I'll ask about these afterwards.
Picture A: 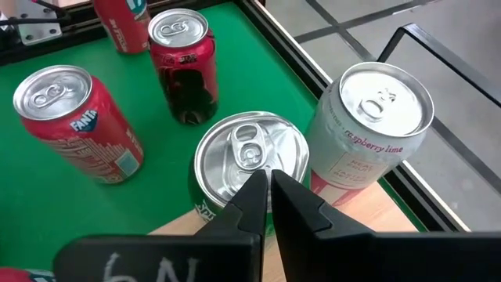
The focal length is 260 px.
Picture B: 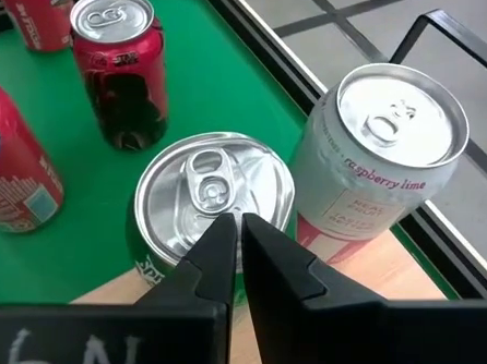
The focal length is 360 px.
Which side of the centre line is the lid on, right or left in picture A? Right.
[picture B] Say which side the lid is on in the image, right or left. Right.
